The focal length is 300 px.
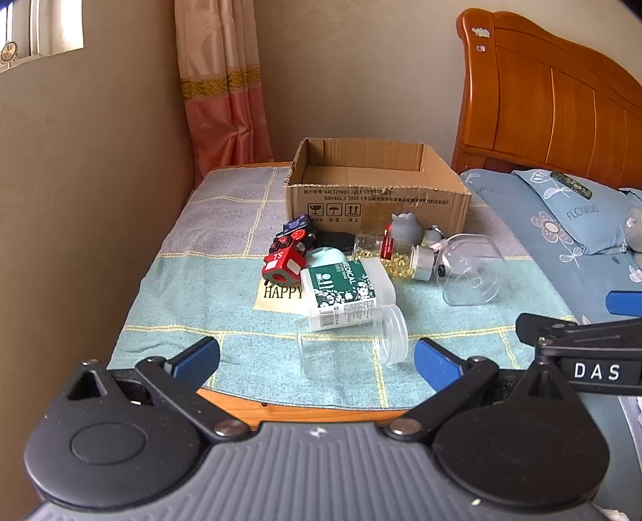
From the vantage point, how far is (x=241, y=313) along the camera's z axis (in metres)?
0.311

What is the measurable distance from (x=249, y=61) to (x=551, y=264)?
38.60 inches

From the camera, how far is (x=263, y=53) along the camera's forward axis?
86.4 centimetres

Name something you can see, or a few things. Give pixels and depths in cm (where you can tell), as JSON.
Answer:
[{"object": "large clear jar", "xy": [474, 271]}, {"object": "small clear jar", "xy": [353, 341]}, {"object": "grey figurine", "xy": [405, 227], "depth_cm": 35.2}, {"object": "checked cloth", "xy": [225, 305], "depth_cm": 31.9}, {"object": "cardboard box", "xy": [377, 196], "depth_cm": 36.8}, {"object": "red toy block", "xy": [283, 267], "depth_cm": 30.7}]

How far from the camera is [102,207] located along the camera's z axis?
0.494 m

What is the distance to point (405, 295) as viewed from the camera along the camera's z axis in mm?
329

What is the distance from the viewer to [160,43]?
21.15 inches

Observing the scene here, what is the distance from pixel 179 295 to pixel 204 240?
104 millimetres

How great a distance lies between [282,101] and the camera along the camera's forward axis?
993mm

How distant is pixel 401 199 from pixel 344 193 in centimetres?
7.5

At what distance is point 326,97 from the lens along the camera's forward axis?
97.6cm

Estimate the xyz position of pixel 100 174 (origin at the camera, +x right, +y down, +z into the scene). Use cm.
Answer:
(-44.5, -19.7, 47.0)

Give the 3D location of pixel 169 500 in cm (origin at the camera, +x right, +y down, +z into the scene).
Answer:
(-2.5, 4.0, 3.5)

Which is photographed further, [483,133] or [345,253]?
[483,133]

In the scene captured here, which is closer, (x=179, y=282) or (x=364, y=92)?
(x=179, y=282)

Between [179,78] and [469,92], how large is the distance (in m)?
0.909

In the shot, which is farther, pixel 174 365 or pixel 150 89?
pixel 150 89

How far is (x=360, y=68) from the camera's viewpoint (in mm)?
894
